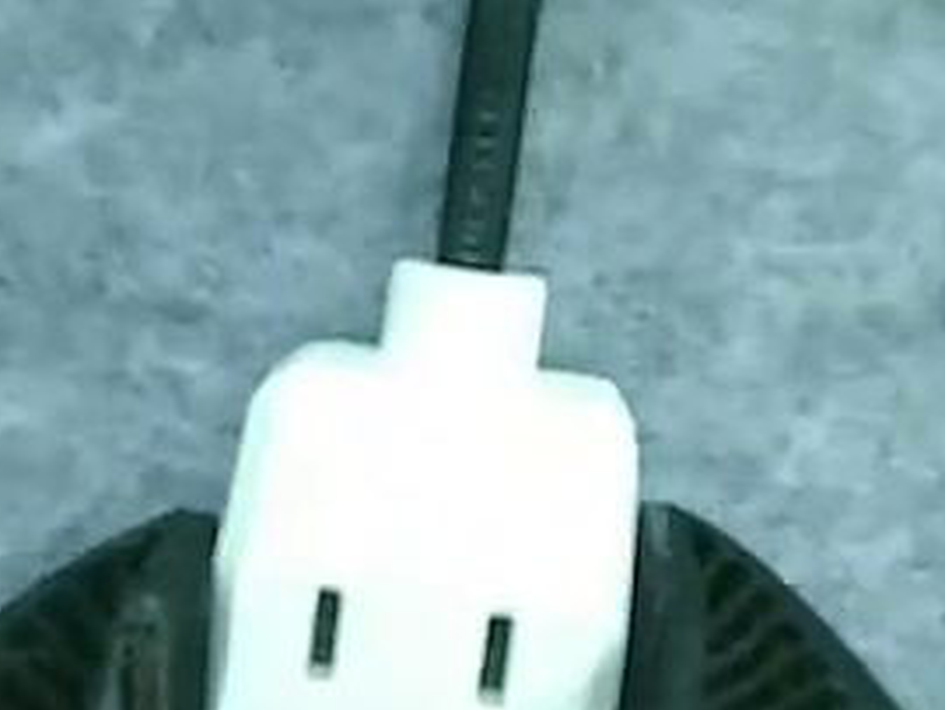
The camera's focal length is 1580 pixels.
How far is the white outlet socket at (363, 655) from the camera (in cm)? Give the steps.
Actual size ≈ 3.0 cm
Opposite edges: (215, 636), (617, 690)
Apparent size = sqrt((617 - 215)^2 + (690 - 636)^2) = 406 px
Distance from the camera = focal length * actual size / apparent size = 1580 * 3.0 / 406 = 11.7 cm
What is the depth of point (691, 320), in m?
0.12
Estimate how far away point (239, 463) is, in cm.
12.1
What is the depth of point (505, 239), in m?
0.12
